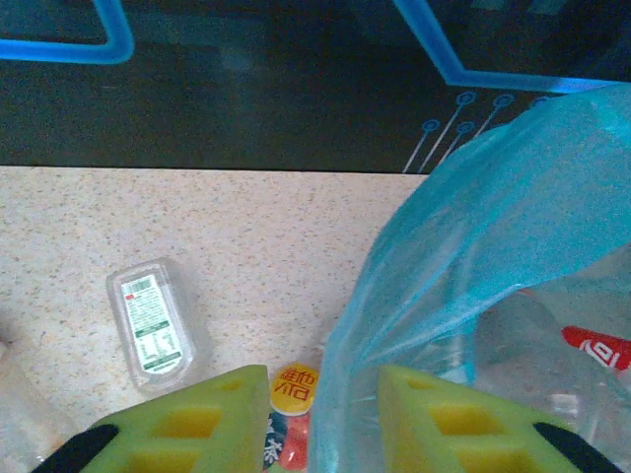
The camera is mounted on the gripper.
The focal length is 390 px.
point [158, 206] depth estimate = 407 mm
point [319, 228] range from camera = 420 mm
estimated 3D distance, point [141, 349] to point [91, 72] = 222 mm
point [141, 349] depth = 298 mm
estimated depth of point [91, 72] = 302 mm
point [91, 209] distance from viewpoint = 397 mm
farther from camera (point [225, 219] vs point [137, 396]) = Point [225, 219]
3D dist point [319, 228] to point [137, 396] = 236 mm
